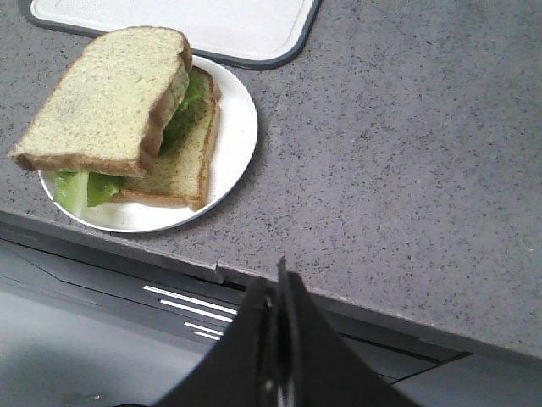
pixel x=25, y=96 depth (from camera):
0.41 metres
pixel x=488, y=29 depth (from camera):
0.42 metres
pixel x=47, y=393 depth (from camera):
1.10 metres
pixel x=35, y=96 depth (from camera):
0.41 metres
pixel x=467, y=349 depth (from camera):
0.29 metres
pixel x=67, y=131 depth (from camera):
0.31 metres
